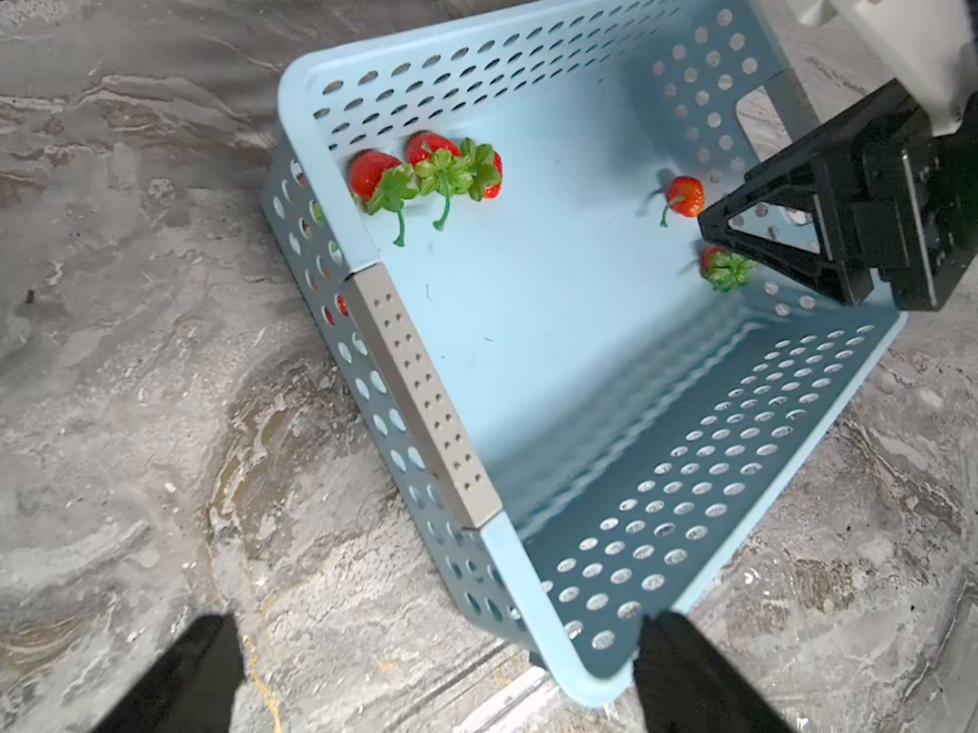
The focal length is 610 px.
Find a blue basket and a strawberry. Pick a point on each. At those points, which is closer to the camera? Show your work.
Blue basket: at (644, 400), depth ~ 34.0 cm
Strawberry: at (382, 180), depth ~ 26.8 cm
Depths: 26.8 < 34.0
Closer to the camera: strawberry
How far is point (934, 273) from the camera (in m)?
0.246
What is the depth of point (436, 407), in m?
0.187
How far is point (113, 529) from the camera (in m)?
0.208
